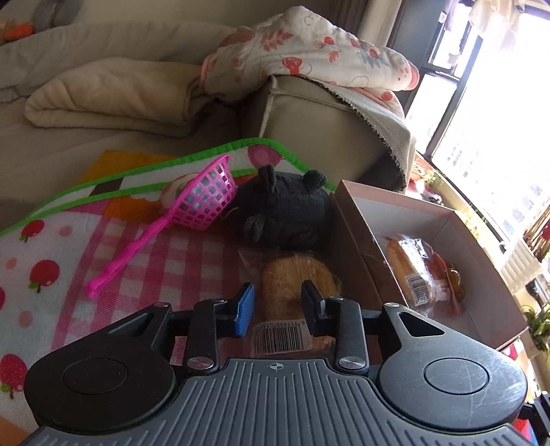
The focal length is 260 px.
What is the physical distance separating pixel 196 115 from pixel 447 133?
2676mm

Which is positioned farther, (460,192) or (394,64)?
(460,192)

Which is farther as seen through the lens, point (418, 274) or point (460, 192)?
point (460, 192)

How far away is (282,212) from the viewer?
0.195m

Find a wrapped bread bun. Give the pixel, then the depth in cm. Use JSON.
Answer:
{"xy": [292, 284], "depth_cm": 16.5}

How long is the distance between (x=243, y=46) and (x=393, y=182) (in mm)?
332

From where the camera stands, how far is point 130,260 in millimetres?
182

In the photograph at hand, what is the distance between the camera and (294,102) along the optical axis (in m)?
0.306

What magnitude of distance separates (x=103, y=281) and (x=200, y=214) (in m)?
0.091

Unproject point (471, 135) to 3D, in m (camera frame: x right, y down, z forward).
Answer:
(1.897, -0.890, 1.839)

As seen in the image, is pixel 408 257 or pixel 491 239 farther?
pixel 491 239

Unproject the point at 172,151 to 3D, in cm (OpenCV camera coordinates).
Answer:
(-20.1, -14.7, 46.0)

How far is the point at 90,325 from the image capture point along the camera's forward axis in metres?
0.131

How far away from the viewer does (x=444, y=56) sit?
1.848 metres

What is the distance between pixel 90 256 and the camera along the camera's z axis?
6.59 inches

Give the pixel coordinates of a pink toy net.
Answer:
[202,202]

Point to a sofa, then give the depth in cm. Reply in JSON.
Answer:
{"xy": [309, 109], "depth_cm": 31.1}

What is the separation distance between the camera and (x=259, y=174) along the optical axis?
0.190 meters

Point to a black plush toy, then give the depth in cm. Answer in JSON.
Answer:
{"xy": [285, 209], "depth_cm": 19.6}

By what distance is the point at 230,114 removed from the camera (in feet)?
2.306

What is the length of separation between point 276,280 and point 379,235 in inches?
7.11

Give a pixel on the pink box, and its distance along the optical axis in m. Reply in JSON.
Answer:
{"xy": [357, 246], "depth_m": 0.195}
